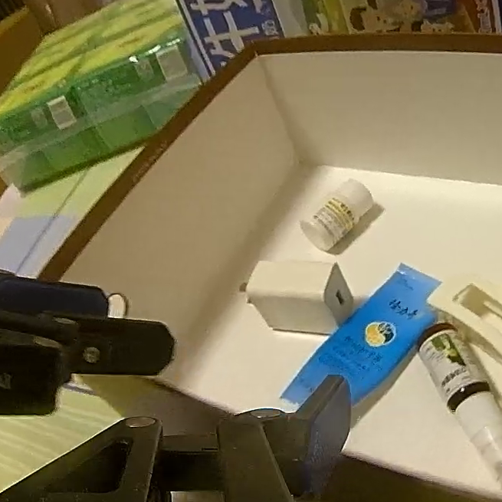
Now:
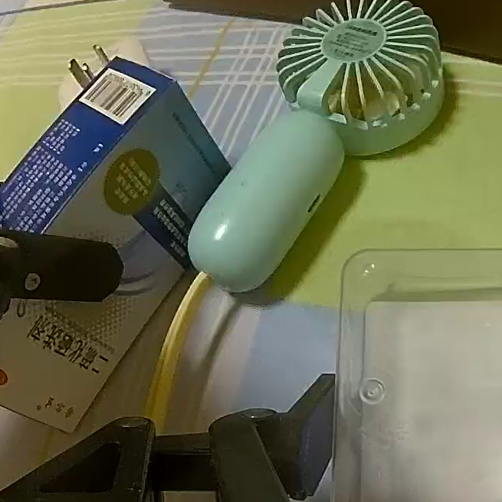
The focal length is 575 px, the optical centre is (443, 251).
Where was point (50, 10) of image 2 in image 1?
hidden
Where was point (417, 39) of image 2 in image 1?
out of view
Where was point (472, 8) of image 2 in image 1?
out of view
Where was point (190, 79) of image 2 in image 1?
out of view
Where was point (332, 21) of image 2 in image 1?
out of view
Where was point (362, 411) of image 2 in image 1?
out of view
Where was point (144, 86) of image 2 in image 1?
out of view
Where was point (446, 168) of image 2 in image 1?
out of view
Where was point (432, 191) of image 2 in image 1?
out of view
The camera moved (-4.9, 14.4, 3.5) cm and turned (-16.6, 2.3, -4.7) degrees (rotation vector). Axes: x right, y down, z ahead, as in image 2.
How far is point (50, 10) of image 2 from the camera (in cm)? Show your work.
In image 1: hidden, so can't triangulate
Estimated depth ~ 30.5 cm
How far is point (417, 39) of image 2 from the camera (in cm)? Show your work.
In image 1: out of view, so can't triangulate
Estimated depth ~ 20.0 cm
